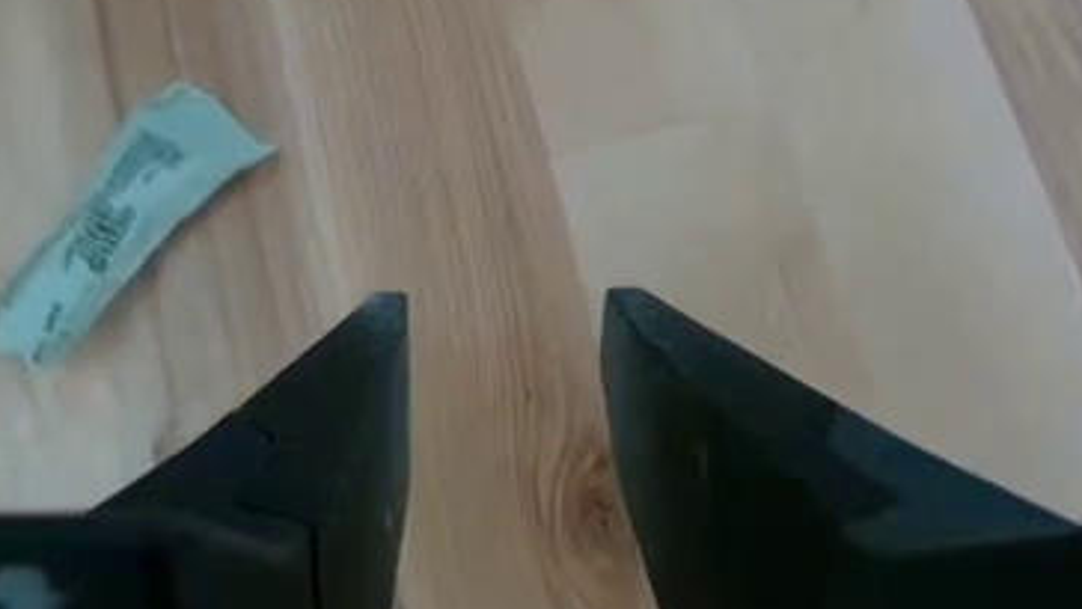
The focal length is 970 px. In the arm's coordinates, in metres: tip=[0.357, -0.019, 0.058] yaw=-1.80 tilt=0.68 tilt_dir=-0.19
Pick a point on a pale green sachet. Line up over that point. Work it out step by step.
Pale green sachet: at (179, 152)
Going straight down, the gripper lands at: (498, 390)
Gap right in the image ~ -0.058 m
Gap up in the image ~ 0.042 m
Image right, in the arm's axes = (cos(yaw), sin(yaw)) = (cos(-1.80), sin(-1.80)) = (-0.227, -0.974)
Image up, in the arm's axes = (-sin(yaw), cos(yaw)) = (0.974, -0.227)
Move = gap right * image right + gap up * image up = -0.058 * (-0.227, -0.974) + 0.042 * (0.974, -0.227) = (0.054, 0.047) m
Goal = tip + move = (0.357, -0.019) + (0.054, 0.047) = (0.411, 0.028) m
Distance to move = sqrt(0.054**2 + 0.047**2) = 0.072 m
Lined up before moving (within 0.02 m)? 0.072 >= 0.02, so no
